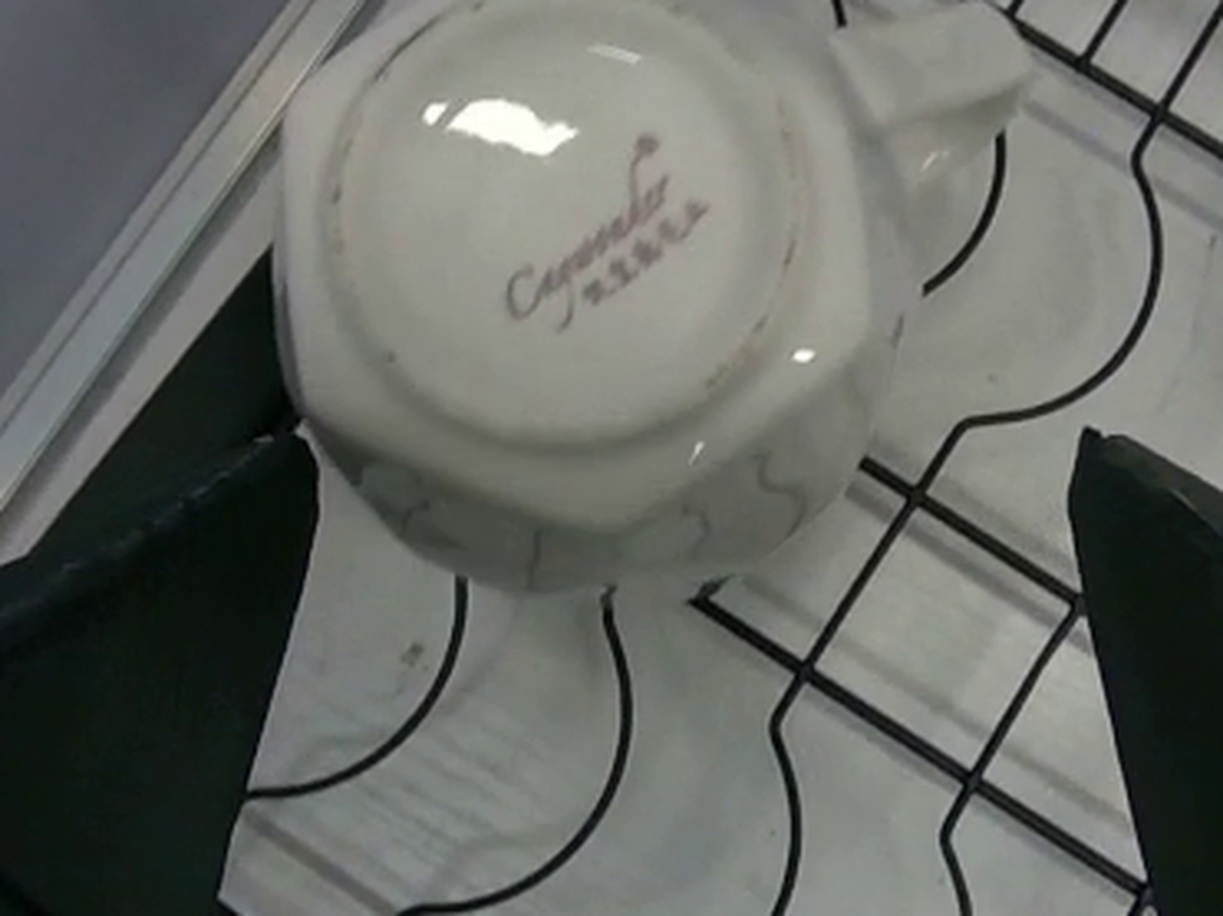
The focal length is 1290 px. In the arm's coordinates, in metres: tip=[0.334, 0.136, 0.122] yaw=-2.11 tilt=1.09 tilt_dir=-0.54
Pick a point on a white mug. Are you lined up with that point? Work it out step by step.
White mug: pixel (585, 294)
Spot straight below the gripper: (681, 532)
Error right in the picture: about -0.009 m
Error up in the picture: about 0.020 m
Picture right, in the arm's axes = (cos(yaw), sin(yaw)) = (cos(-2.11), sin(-2.11)) = (-0.513, -0.858)
Picture up, in the arm's axes = (-sin(yaw), cos(yaw)) = (0.858, -0.513)
Move = error right * picture right + error up * picture up = -0.009 * (-0.513, -0.858) + 0.020 * (0.858, -0.513) = (0.022, -0.003) m
Target = tip + move = (0.334, 0.136) + (0.022, -0.003) = (0.356, 0.133) m
Distance to move = sqrt(0.022^2 + (-0.003)^2) = 0.022 m
Lined up (within 0.02 m)? 0.022 >= 0.02, so no
